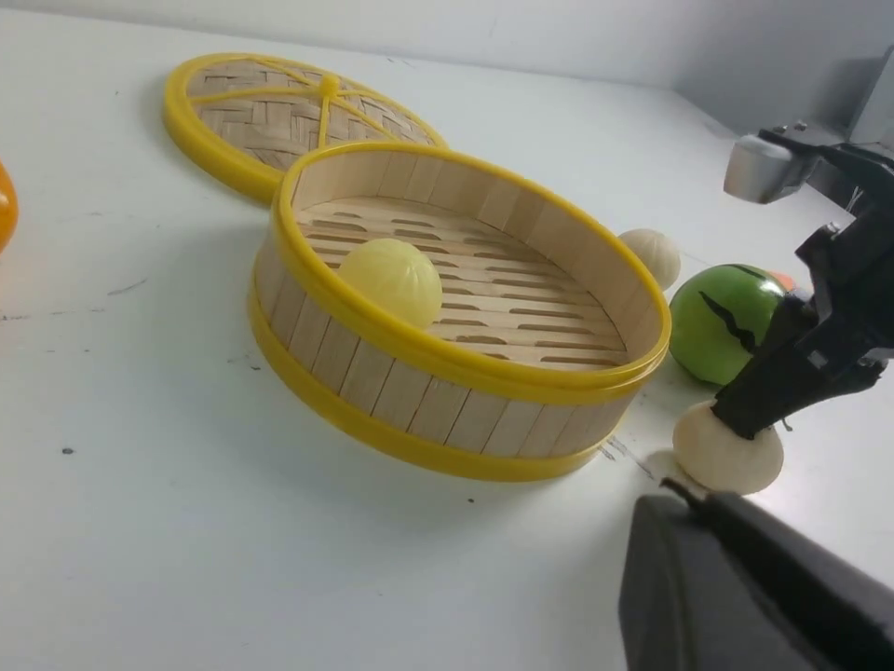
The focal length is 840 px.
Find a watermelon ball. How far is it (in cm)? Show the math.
Position in the image: (726, 301)
Endpoints: (691, 374), (743, 264)
Size in the image = sqrt((743 - 691)^2 + (374 - 264)^2) = 122 px
Physical size: about 7.2 cm
Depth = focal length * physical size / size in the image = 840 * 7.2 / 122 = 49.6 cm
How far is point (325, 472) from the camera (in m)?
0.372
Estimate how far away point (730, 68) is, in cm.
117.0
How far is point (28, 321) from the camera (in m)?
0.387
